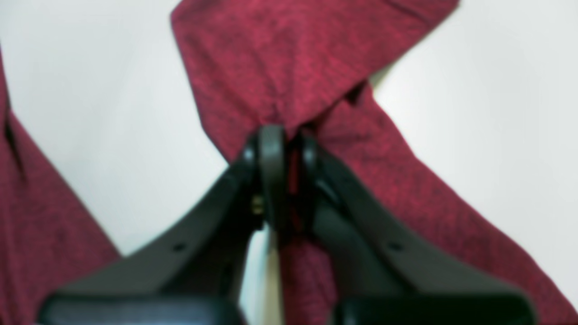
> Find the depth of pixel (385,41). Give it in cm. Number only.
12.8
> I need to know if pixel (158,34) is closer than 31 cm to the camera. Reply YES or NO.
YES
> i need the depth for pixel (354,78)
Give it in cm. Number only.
12.5
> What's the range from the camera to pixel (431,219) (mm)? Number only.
111
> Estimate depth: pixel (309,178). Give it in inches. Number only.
3.6
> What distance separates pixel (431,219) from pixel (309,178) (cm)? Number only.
6.3
